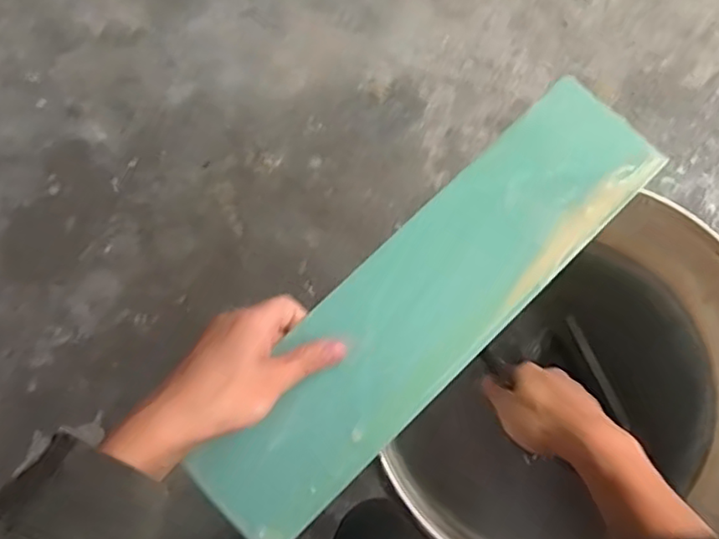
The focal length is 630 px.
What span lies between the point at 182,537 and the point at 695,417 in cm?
57.6

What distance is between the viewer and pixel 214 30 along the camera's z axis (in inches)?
38.21

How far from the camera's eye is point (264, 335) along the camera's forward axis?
0.417 metres

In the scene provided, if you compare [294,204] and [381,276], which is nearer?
[381,276]

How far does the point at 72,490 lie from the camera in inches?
13.41

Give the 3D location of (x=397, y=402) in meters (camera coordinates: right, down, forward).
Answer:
(0.027, 0.092, 0.432)

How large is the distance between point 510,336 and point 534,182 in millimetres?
173

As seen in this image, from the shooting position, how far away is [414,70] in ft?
3.014

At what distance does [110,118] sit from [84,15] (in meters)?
0.174

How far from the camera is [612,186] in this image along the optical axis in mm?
459

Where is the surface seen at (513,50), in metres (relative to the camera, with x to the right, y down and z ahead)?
(0.223, -0.313, 0.908)

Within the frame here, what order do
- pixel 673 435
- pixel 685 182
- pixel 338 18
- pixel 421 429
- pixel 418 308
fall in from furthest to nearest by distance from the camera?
pixel 338 18, pixel 685 182, pixel 421 429, pixel 673 435, pixel 418 308

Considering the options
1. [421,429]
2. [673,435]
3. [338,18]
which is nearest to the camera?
[673,435]

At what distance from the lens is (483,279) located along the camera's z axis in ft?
1.485

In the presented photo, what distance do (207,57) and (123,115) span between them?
0.145 metres

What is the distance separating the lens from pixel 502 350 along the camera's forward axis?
58.0cm

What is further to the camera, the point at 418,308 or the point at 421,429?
the point at 421,429

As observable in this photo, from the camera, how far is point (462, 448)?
579mm

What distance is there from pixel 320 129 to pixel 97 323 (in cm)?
39.2

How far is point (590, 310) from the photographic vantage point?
57.4cm

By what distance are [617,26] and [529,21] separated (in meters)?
0.126

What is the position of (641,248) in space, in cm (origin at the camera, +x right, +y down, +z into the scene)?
(24.8, -1.8, 53.5)

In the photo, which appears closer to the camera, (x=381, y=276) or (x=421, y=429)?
(x=381, y=276)
